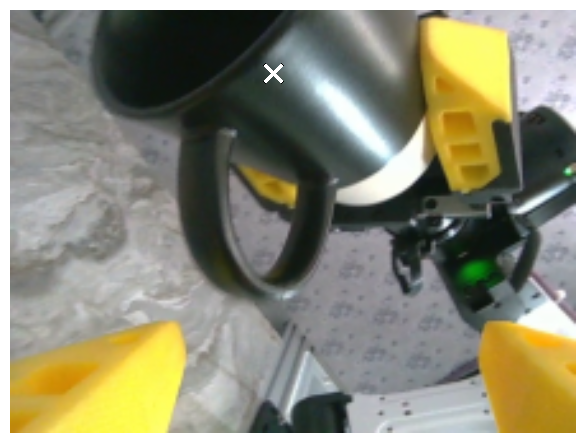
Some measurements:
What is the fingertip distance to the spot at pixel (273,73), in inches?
2.5 inches.

